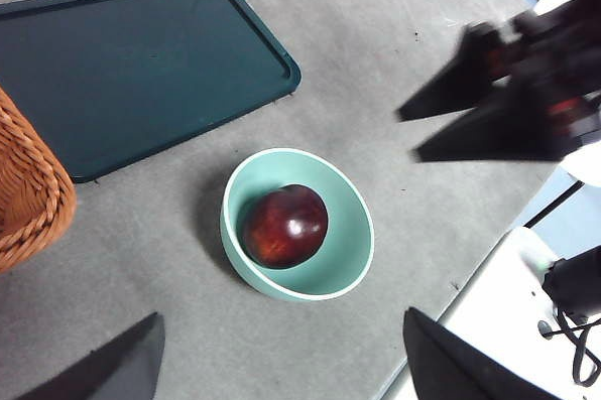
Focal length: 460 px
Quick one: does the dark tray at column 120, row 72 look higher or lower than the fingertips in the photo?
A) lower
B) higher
B) higher
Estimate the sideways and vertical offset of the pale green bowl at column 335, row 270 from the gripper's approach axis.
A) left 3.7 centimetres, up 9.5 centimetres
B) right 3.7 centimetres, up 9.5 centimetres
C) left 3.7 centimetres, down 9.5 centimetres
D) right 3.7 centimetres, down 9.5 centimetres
D) right 3.7 centimetres, down 9.5 centimetres
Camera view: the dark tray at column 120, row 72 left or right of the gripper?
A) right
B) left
B) left
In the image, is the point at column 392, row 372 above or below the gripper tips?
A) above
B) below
B) below
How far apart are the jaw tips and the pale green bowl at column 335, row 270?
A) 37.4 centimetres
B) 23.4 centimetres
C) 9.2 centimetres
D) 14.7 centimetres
B) 23.4 centimetres
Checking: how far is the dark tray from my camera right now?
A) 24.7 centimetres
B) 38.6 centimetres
B) 38.6 centimetres
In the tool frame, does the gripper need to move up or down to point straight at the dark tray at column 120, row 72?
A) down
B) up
B) up
